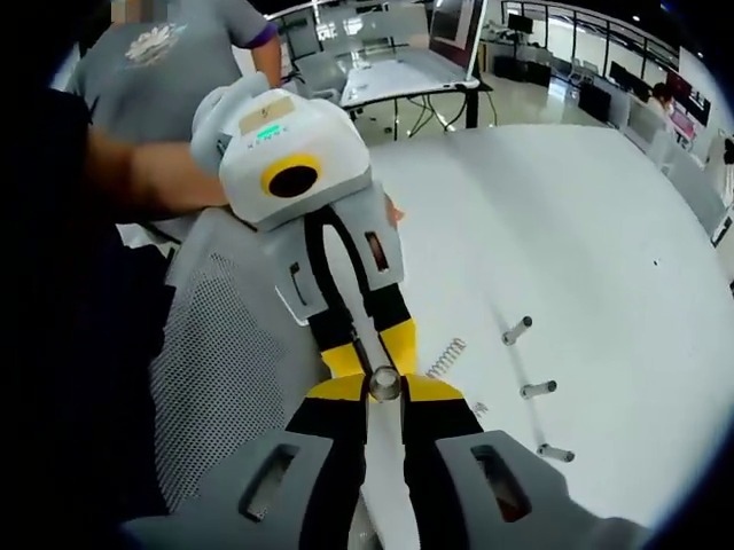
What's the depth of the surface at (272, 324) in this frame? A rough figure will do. That's 0.25m.
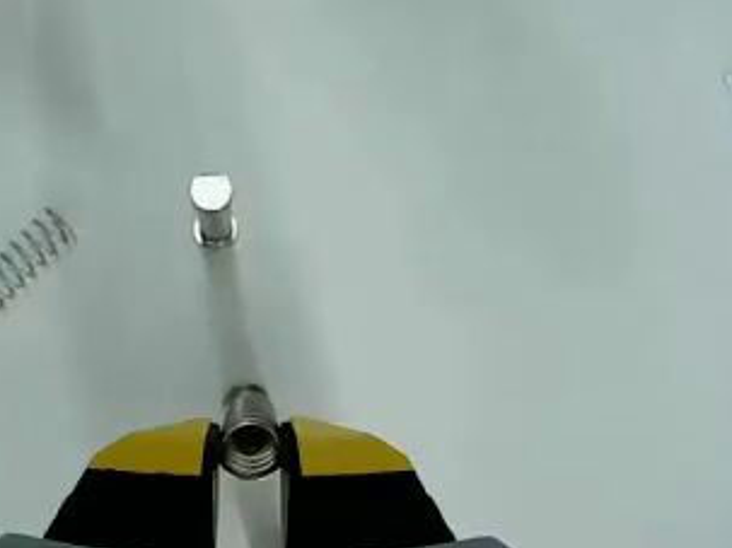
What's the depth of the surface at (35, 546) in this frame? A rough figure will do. That's 0.05m.
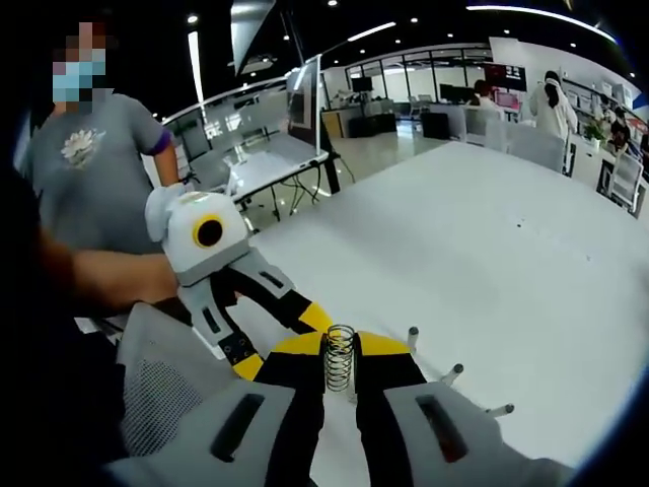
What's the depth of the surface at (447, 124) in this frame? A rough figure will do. That's 3.42m.
